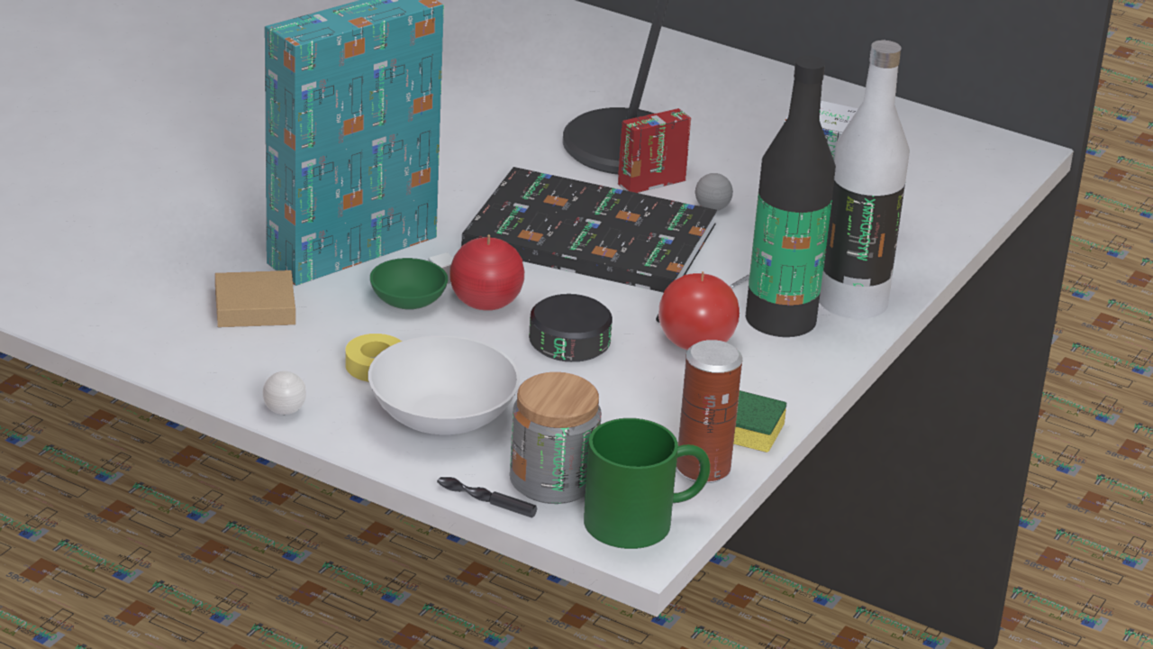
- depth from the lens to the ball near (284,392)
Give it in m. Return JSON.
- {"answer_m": 2.53}
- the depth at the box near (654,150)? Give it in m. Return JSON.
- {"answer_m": 2.95}
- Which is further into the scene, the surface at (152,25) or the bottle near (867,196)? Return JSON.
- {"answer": "surface at (152,25)"}
